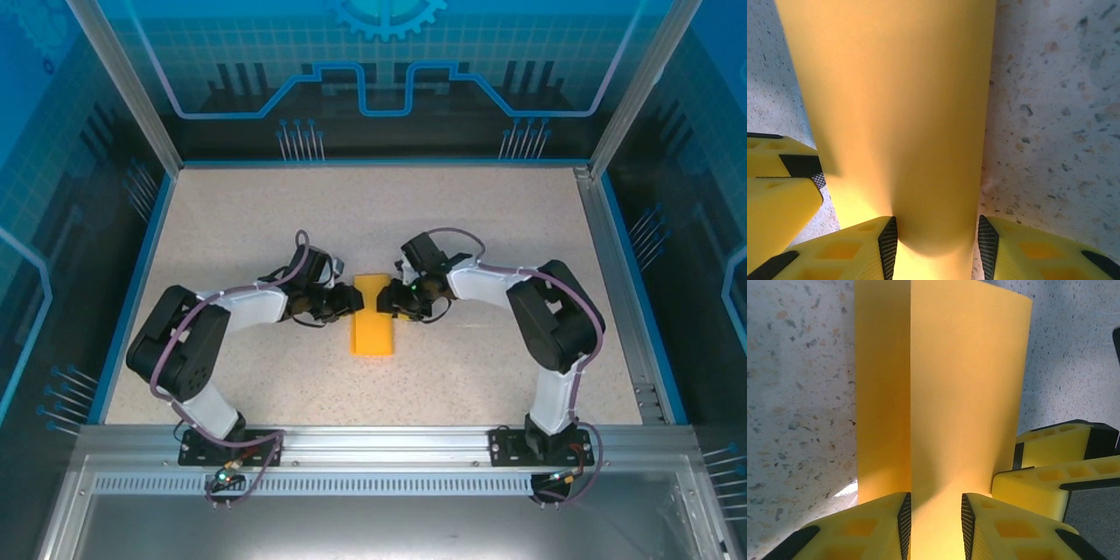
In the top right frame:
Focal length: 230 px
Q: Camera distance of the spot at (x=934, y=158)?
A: ~7.5 cm.
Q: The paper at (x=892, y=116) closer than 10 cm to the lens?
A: Yes.
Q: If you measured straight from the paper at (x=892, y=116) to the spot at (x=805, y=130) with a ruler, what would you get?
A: ~13.9 cm.
